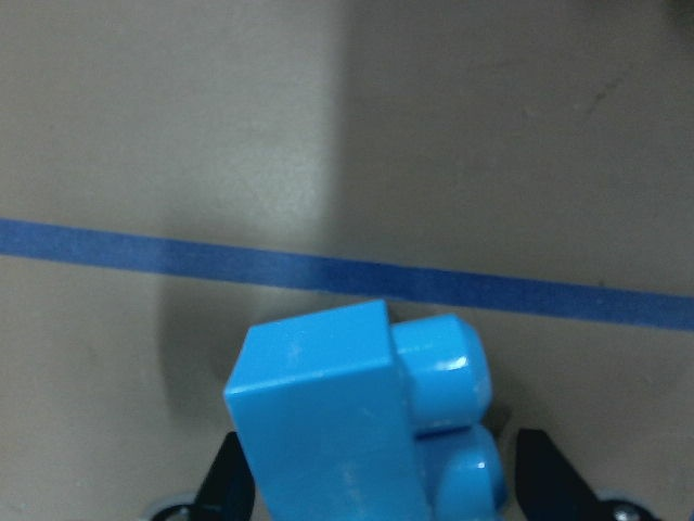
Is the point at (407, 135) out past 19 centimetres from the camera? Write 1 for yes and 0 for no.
0
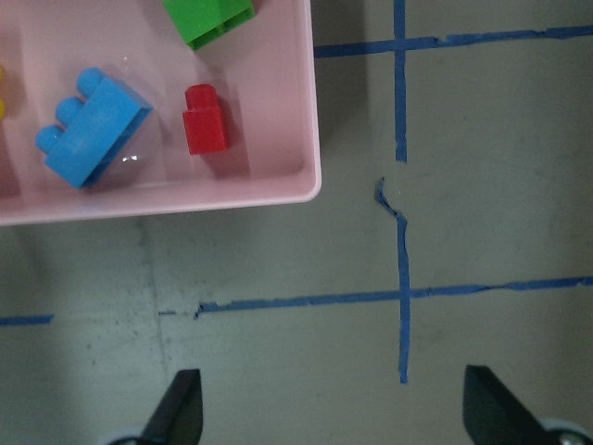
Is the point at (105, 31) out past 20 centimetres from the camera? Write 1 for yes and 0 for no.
1
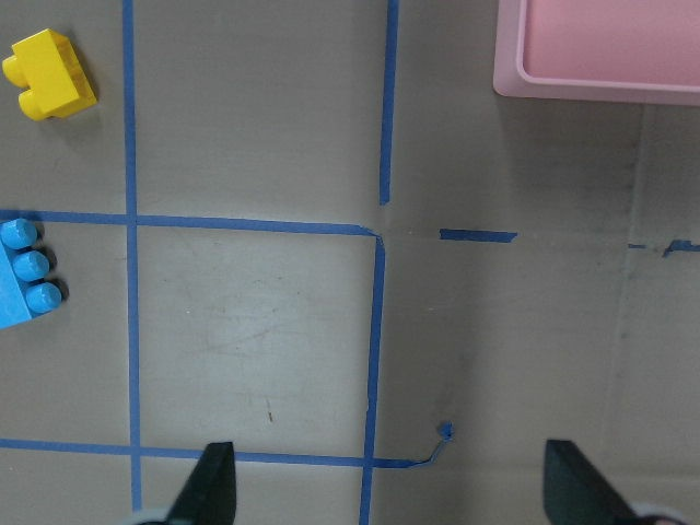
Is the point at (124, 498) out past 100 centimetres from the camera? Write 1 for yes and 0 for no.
0
